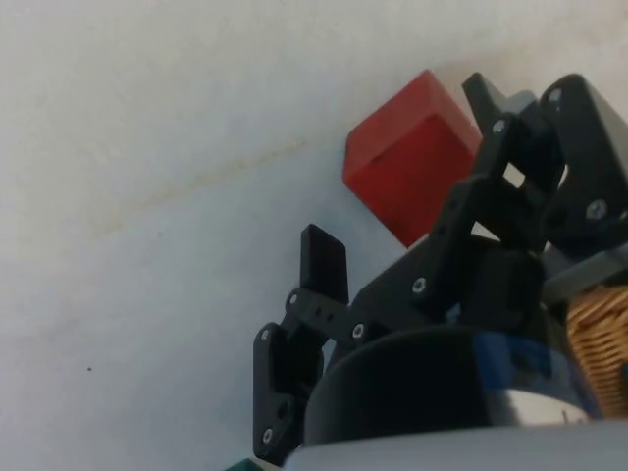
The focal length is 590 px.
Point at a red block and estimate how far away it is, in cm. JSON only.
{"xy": [412, 167], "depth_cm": 24.3}
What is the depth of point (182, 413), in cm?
41.3
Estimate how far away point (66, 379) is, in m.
0.404
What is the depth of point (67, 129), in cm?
30.2
